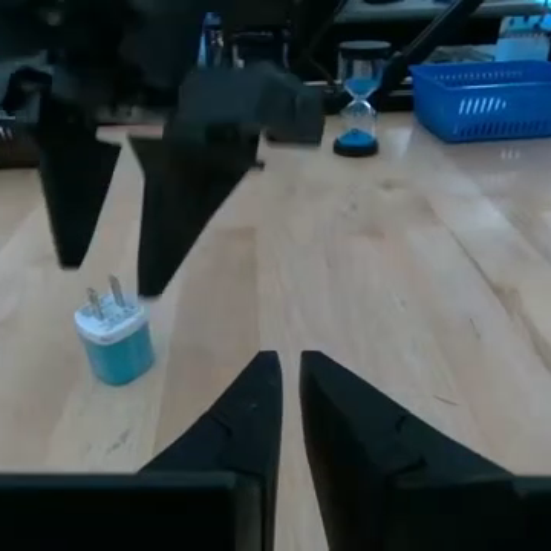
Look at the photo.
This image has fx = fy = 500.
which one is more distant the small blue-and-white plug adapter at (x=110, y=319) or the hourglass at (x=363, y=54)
Probably the hourglass.
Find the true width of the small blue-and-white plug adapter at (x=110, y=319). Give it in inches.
I'd put it at 1.2 inches.
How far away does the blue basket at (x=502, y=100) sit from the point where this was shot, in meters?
Estimated at 0.474 meters.
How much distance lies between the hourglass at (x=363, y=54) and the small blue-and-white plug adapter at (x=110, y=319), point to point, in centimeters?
Just about 35.1 centimeters.
